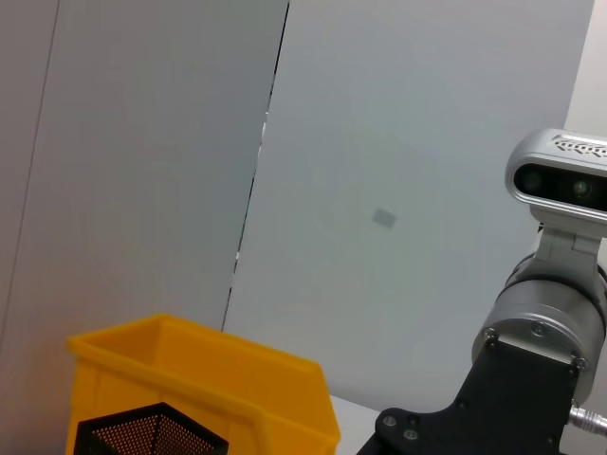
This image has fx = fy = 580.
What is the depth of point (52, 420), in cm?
54.6
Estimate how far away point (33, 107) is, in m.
0.45
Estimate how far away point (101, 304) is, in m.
0.57
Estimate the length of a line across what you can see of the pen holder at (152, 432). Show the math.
Physical span ≈ 8.5 cm
Opposite edges: (77, 428), (207, 428)
Span in the image = 207 − 77 = 130 px
